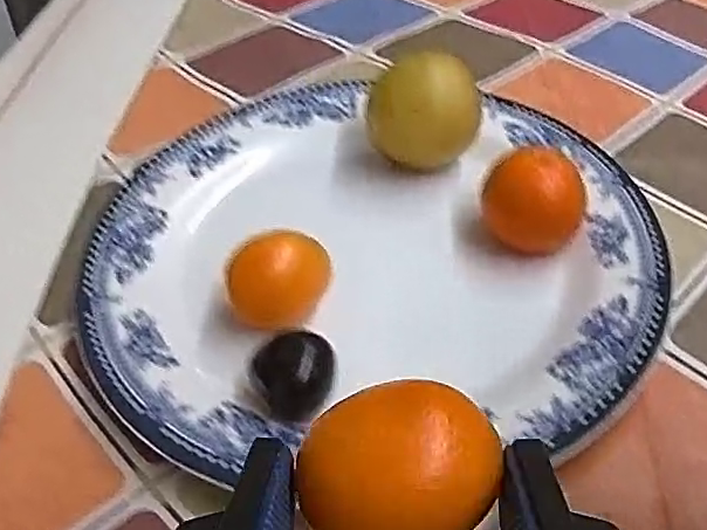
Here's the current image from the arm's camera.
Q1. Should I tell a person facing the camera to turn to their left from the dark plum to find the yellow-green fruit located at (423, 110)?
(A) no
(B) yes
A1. B

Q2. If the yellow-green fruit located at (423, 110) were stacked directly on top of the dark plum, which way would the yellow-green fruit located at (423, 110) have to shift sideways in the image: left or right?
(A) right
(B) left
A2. B

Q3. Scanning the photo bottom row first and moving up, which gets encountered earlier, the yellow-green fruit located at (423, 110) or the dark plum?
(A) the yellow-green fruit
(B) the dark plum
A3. B

